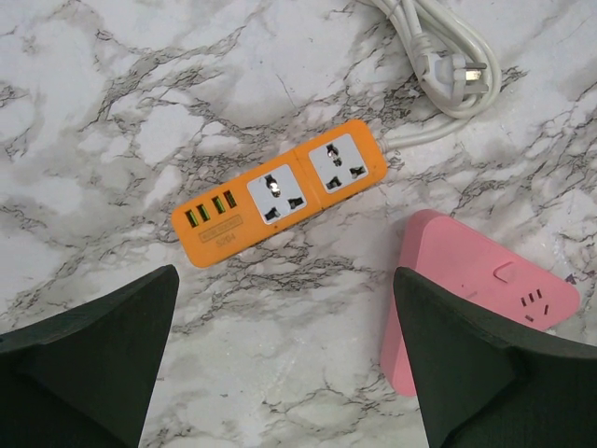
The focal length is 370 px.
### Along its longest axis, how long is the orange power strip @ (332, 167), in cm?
about 16 cm

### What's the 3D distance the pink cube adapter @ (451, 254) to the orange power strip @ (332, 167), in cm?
about 10 cm

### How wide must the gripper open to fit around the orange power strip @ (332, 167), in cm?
about 5 cm

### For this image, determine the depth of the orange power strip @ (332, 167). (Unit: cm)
about 26 cm

